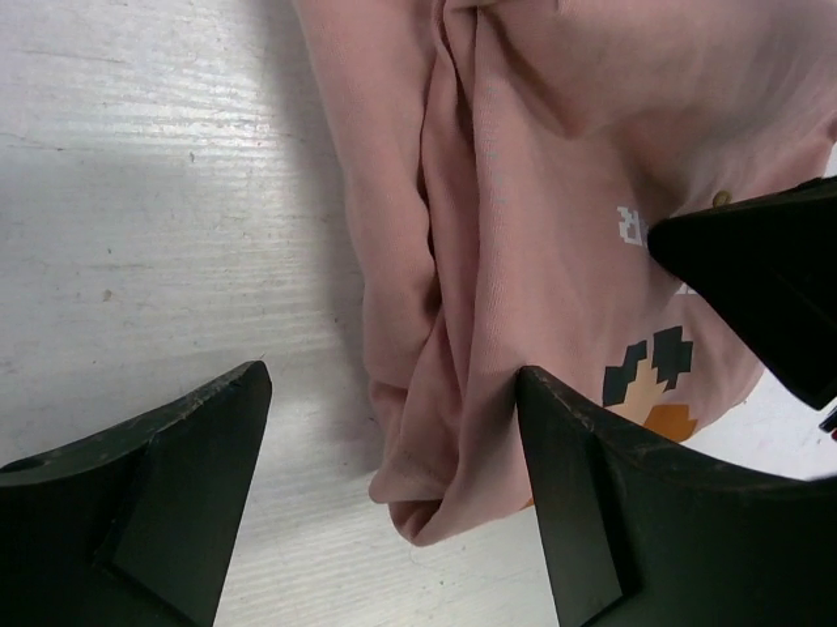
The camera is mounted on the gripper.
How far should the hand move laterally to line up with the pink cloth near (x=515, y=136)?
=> right: 3.4 cm
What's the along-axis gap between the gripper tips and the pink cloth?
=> approx. 4.2 cm
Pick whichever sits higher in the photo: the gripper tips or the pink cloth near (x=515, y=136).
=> the pink cloth near (x=515, y=136)
